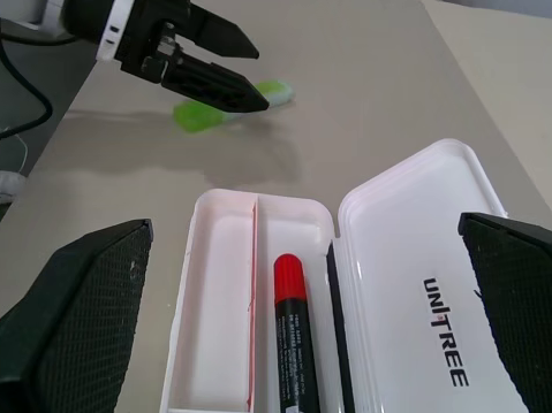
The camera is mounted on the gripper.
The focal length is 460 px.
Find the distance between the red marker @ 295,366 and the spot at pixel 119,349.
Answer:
15.1 centimetres
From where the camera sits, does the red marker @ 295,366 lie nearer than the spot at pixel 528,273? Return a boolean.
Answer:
false
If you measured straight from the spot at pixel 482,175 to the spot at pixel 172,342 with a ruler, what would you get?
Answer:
18.0 centimetres
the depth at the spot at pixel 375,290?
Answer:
25.4 centimetres
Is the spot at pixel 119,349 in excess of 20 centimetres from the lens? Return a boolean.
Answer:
false
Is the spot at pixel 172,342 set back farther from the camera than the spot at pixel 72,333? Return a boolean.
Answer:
true
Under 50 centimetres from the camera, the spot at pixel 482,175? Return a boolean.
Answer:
true
